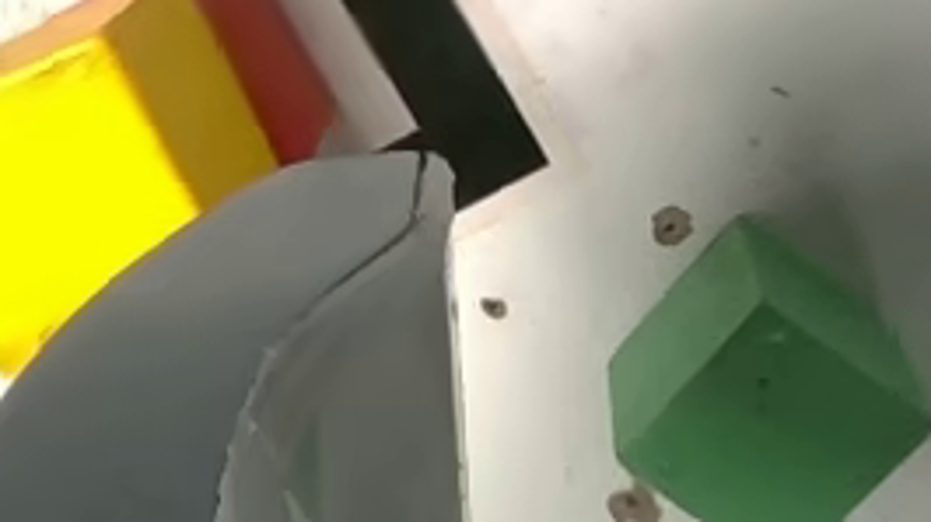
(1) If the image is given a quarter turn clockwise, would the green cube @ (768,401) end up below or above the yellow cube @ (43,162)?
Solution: Below
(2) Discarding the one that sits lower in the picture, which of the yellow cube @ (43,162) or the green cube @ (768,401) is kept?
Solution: The yellow cube
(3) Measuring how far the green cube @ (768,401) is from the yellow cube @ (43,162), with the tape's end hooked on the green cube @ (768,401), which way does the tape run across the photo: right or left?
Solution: Left
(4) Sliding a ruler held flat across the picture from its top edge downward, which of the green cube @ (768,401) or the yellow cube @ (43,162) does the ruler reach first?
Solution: The yellow cube
